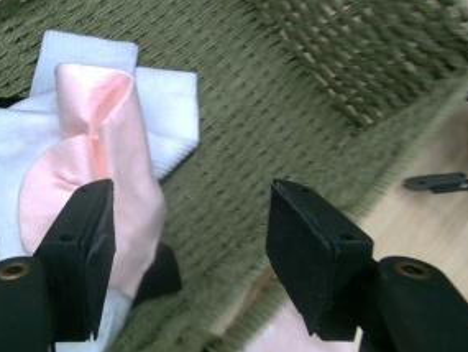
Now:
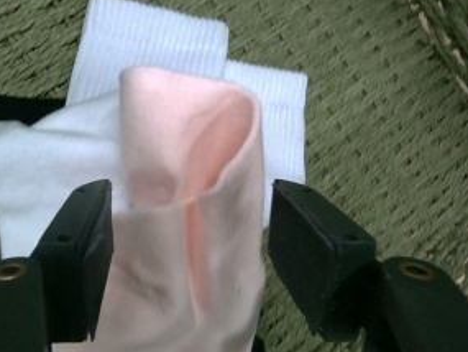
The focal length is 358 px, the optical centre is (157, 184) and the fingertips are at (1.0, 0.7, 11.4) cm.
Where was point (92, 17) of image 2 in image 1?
[45, 44]
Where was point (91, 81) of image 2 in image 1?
[45, 83]
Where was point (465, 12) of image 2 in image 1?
[302, 27]
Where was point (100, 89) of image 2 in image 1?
[52, 89]
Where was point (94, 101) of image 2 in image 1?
[45, 93]
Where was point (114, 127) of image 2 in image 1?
[56, 106]
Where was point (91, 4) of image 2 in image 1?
[44, 36]
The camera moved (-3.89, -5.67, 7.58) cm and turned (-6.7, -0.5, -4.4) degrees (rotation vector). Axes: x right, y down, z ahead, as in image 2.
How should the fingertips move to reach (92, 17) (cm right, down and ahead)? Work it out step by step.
Same point in image 1: (45, 44)
Lens distortion: small
Corrected for the turn = (45, 44) rotated by (6.7, 0.5, 4.4) degrees = (55, -15)
Disparity in x = 55 − 92 = -37 px
Pixels from centre = 55 − 157 = -102 px
Depth = (focal length × move right − pixels from centre × move ahead) / disparity = (358 × (-3.89) − (-102) × 7.58) / (-37) = (-1392.62 − (-773.16)) / (-37) = -619.46 / (-37) = 16.7 cm
Right of the camera = (x − centre x) × depth / focal length = (92 − 157) × 16.7 / 358 = -3.0 cm
Down from the camera = (y − centre y) × depth / focal length = (17 − 184) × 16.7 / 358 = -7.8 cm
Offset = (right, down, depth) − fingertips = (-3.0, -7.8, 16.7) − (1.0, 0.7, 11.4) = (-4.0, -8.5, 5.3) cm
Would closing now pinch that exact spot? no
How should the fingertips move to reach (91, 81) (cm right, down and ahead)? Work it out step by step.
Same point in image 1: (45, 83)
Lens distortion: small
Corrected for the turn = (45, 83) rotated by (6.7, 0.5, 4.4) degrees = (54, 28)
Disparity in y = 28 − 81 = -53 px
Pixels from centre = 28 − 184 = -156 px
Depth = (focal length × move down − pixels from centre × move ahead) / disparity = (358 × (-5.67) − (-156) × 7.58) / (-53) = (-2029.86 − (-1182.48)) / (-53) = -847.38 / (-53) = 16.0 cm
Right of the camera = (x − centre x) × depth / focal length = (91 − 157) × 16.0 / 358 = -2.9 cm
Down from the camera = (y − centre y) × depth / focal length = (81 − 184) × 16.0 / 358 = -4.6 cm
Offset = (right, down, depth) − fingertips = (-2.9, -4.6, 16.0) − (1.0, 0.7, 11.4) = (-3.9, -5.3, 4.6) cm
Would closing now pinch that exact spot? no
